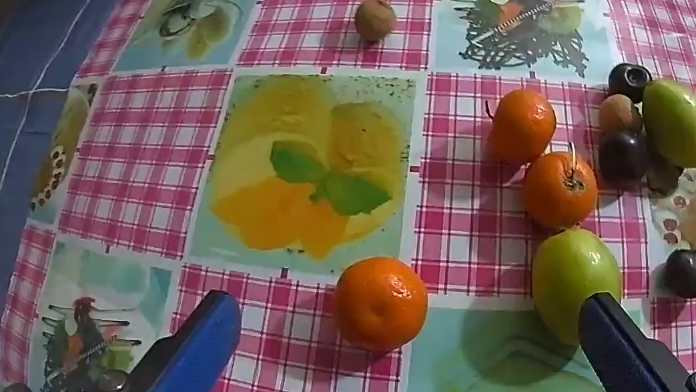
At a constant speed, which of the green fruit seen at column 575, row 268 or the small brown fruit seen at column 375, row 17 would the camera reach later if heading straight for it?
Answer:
The small brown fruit
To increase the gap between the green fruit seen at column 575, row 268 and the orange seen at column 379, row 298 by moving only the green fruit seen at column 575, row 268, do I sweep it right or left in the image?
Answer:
Right
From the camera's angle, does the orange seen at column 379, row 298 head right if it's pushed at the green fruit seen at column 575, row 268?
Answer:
Yes
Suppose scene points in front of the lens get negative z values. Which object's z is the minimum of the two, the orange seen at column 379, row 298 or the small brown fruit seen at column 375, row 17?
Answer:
The small brown fruit
